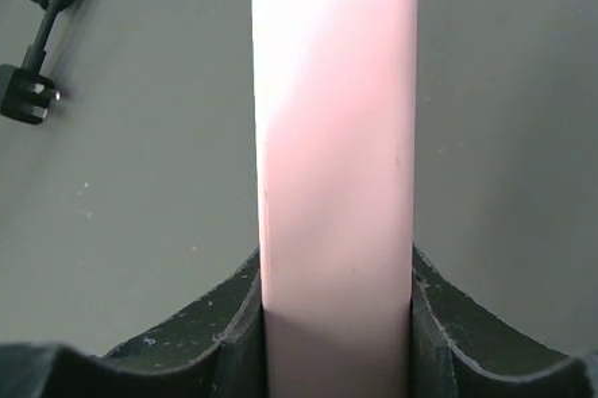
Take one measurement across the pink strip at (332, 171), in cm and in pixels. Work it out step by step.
Real size ≈ 2.6 cm
Edge pixels: (258, 171), (412, 171)
Size in the image = 412 − 258 = 154 px
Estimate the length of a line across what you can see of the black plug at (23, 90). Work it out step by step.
Real size ≈ 3.5 cm
Edge pixels: (14, 119), (30, 70)
Size in the image = √((30 − 14)² + (119 − 70)²) = 52 px
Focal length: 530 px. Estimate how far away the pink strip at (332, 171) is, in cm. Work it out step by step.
Depth = focal length × real size ÷ size in the image = 530 × 2.6 ÷ 154 = 8.9 cm
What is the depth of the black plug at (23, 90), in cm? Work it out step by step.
Depth = focal length × real size ÷ size in the image = 530 × 3.5 ÷ 52 = 35.7 cm
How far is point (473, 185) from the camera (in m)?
0.249
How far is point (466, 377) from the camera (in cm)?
6.5
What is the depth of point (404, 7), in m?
0.085
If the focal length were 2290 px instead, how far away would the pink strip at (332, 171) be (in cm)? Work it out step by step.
Depth = focal length × real size ÷ size in the image = 2290 × 2.6 ÷ 154 = 38.7 cm
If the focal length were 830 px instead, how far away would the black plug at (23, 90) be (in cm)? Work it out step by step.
Depth = focal length × real size ÷ size in the image = 830 × 3.5 ÷ 52 = 55.9 cm
